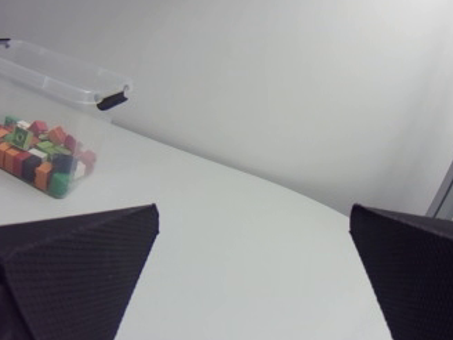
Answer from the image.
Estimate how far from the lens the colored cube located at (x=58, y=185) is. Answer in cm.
38.7
